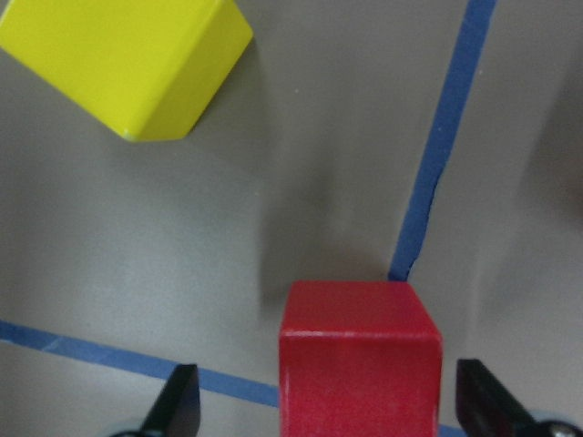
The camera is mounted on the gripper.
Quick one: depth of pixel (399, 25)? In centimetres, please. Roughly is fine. Somewhere near 15 cm.
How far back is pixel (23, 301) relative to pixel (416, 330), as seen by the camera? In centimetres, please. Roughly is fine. Around 6 cm, I think.
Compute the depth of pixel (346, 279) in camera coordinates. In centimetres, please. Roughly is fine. The camera is 17 cm from pixel (346, 279).
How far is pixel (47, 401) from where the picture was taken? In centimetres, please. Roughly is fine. Close to 19 cm.
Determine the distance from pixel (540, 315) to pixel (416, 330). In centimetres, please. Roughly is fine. It comes to 8 cm.
